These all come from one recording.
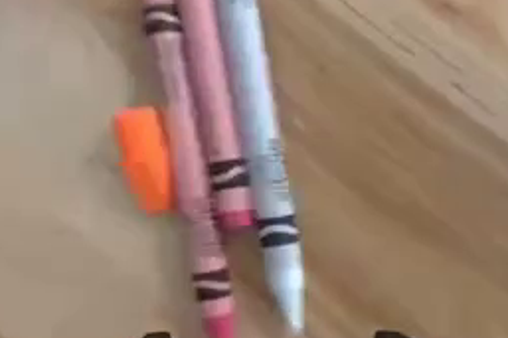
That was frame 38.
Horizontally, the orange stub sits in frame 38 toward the left.
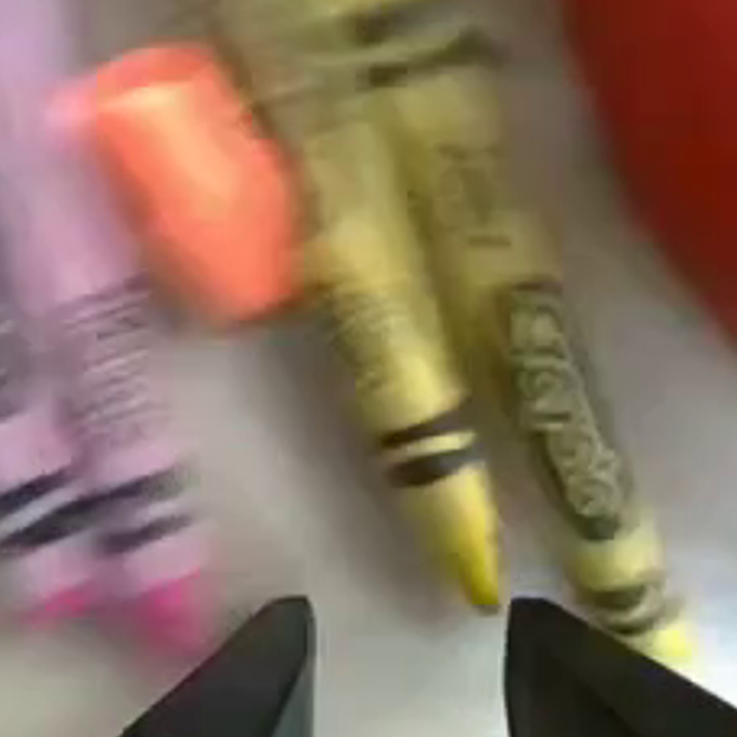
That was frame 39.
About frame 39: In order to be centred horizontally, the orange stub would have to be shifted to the right.
